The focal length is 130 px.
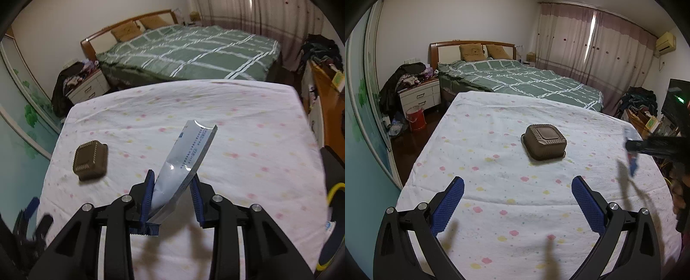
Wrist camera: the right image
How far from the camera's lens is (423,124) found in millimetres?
1305

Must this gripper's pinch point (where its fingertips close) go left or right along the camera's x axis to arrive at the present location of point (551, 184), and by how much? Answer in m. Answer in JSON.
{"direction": "right", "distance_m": 0.050}

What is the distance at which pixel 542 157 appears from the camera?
20.6 cm

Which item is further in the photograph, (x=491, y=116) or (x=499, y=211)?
(x=491, y=116)

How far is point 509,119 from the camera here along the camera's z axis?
0.936ft

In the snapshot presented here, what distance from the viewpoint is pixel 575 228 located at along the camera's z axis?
0.407 feet

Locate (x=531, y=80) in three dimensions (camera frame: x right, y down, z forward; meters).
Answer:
(0.177, -0.689, 1.376)

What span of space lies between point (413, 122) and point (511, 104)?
1.457 m

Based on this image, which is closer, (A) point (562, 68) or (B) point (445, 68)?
(B) point (445, 68)

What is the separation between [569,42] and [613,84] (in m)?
1.378

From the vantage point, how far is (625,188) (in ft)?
0.576

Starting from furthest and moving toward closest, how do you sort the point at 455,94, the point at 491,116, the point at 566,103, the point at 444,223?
the point at 455,94 > the point at 566,103 > the point at 491,116 > the point at 444,223

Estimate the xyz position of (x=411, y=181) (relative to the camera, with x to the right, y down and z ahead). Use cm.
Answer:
(-14.9, 5.6, 13.9)

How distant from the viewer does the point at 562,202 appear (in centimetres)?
15.3

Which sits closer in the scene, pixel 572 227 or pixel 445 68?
pixel 572 227

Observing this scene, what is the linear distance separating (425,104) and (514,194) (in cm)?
179.8

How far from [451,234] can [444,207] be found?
0.215 ft

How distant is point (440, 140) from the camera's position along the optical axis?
0.210m

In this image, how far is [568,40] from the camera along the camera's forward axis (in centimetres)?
220.1

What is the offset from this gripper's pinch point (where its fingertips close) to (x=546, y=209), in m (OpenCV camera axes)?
(0.037, 0.047, 0.014)

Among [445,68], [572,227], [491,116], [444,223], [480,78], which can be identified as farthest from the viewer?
[445,68]

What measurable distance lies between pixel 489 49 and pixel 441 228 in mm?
2656

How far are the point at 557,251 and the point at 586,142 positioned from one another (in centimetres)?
23.0

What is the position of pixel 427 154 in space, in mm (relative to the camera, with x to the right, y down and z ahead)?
(-144, 20, 182)

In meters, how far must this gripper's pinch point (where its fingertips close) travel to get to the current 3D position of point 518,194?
0.040

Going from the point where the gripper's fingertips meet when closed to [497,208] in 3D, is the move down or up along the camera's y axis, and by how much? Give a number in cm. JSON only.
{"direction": "down", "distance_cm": 4.2}

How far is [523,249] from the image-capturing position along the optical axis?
0.339 ft
